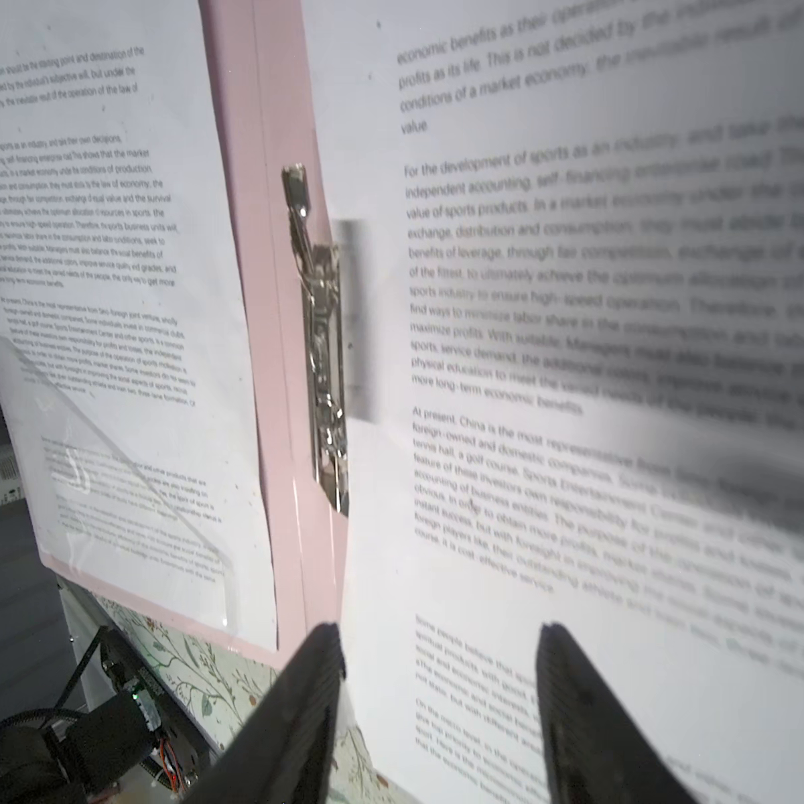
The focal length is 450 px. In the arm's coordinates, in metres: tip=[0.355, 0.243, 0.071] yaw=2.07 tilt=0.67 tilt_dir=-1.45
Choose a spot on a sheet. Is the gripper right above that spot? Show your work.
Sheet: pixel (728, 333)
Going straight down, the gripper lands at: (539, 536)
Gap right in the picture ≈ 0.042 m
Gap up in the picture ≈ 0.060 m
Picture right, in the arm's axes = (cos(yaw), sin(yaw)) = (cos(2.07), sin(2.07)) = (-0.479, 0.878)
Picture up, in the arm's axes = (-sin(yaw), cos(yaw)) = (-0.878, -0.479)
Move = gap right * picture right + gap up * picture up = 0.042 * (-0.479, 0.878) + 0.060 * (-0.878, -0.479) = (-0.073, 0.008) m
New position = tip + move = (0.355, 0.243) + (-0.073, 0.008) = (0.282, 0.251) m
Length of the move = sqrt((-0.073)^2 + 0.008^2) = 0.073 m
Lined up (within 0.02 m)? 0.073 >= 0.02, so no
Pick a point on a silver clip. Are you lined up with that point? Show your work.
Silver clip: pixel (317, 258)
Going straight down, the gripper lands at: (539, 536)
Gap right in the picture ≈ -0.079 m
Gap up in the picture ≈ 0.077 m
Picture right, in the arm's axes = (cos(yaw), sin(yaw)) = (cos(2.07), sin(2.07)) = (-0.479, 0.878)
Picture up, in the arm's axes = (-sin(yaw), cos(yaw)) = (-0.878, -0.479)
Move = gap right * picture right + gap up * picture up = -0.079 * (-0.479, 0.878) + 0.077 * (-0.878, -0.479) = (-0.030, -0.106) m
New position = tip + move = (0.355, 0.243) + (-0.030, -0.106) = (0.325, 0.137) m
Length of the move = sqrt((-0.030)^2 + (-0.106)^2) = 0.110 m
Lined up (within 0.02 m)? 0.110 >= 0.02, so no
